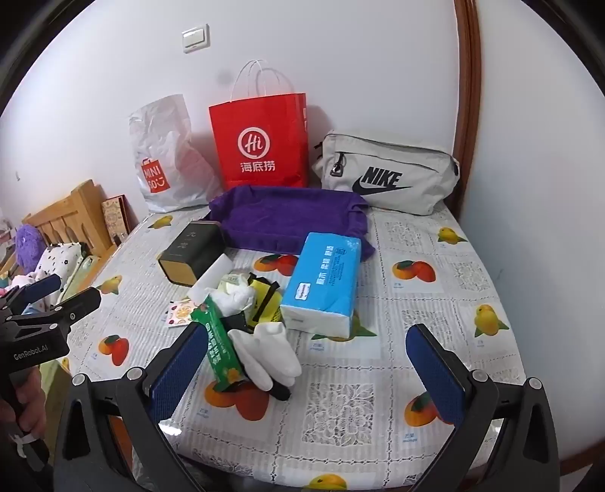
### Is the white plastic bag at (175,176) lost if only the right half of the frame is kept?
yes

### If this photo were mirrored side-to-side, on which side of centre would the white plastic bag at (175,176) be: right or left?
right

